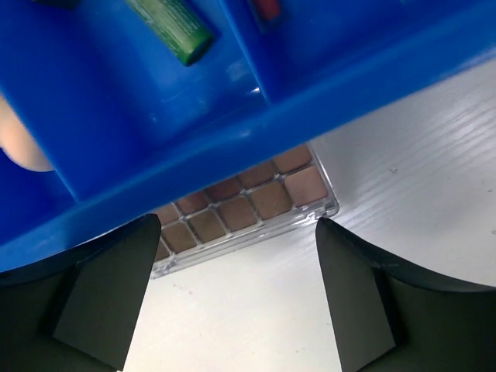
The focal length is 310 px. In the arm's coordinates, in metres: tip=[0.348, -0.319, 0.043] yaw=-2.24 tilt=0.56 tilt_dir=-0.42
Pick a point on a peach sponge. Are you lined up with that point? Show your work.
Peach sponge: pixel (19, 139)
Spot straight below the gripper: (243, 204)
Gap right in the picture ≈ -0.095 m
Gap up in the picture ≈ 0.041 m
Picture right, in the arm's axes = (cos(yaw), sin(yaw)) = (cos(-2.24), sin(-2.24)) = (-0.620, -0.784)
Picture up, in the arm's axes = (-sin(yaw), cos(yaw)) = (0.784, -0.620)
Move = gap right × picture right + gap up × picture up = -0.095 × (-0.620, -0.784) + 0.041 × (0.784, -0.620) = (0.091, 0.049) m
Target = tip + move = (0.348, -0.319) + (0.091, 0.049) = (0.439, -0.270) m
Distance to move = √(0.091² + 0.049²) = 0.103 m
Lined up (within 0.02 m)? 0.103 ≥ 0.02, so no
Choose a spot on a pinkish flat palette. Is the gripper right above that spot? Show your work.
Pinkish flat palette: pixel (248, 205)
Spot straight below the gripper: (243, 204)
Gap right in the picture ≈ 0.002 m
Gap up in the picture ≈ -0.001 m
Picture right, in the arm's axes = (cos(yaw), sin(yaw)) = (cos(-2.24), sin(-2.24)) = (-0.620, -0.784)
Picture up, in the arm's axes = (-sin(yaw), cos(yaw)) = (0.784, -0.620)
Move = gap right × picture right + gap up × picture up = 0.002 × (-0.620, -0.784) + (-0.001) × (0.784, -0.620) = (-0.002, -0.001) m
Target = tip + move = (0.348, -0.319) + (-0.002, -0.001) = (0.346, -0.320) m
Distance to move = √((-0.002)² + (-0.001)²) = 0.002 m
Lined up (within 0.02 m)? 0.002 < 0.02, so yes
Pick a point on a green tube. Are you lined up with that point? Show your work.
Green tube: pixel (170, 24)
Spot straight below the gripper: (243, 204)
Gap right in the picture ≈ -0.027 m
Gap up in the picture ≈ 0.087 m
Picture right, in the arm's axes = (cos(yaw), sin(yaw)) = (cos(-2.24), sin(-2.24)) = (-0.620, -0.784)
Picture up, in the arm's axes = (-sin(yaw), cos(yaw)) = (0.784, -0.620)
Move = gap right × picture right + gap up × picture up = -0.027 × (-0.620, -0.784) + 0.087 × (0.784, -0.620) = (0.085, -0.033) m
Target = tip + move = (0.348, -0.319) + (0.085, -0.033) = (0.433, -0.352) m
Distance to move = √(0.085² + (-0.033)²) = 0.091 m
Lined up (within 0.02 m)? 0.091 ≥ 0.02, so no
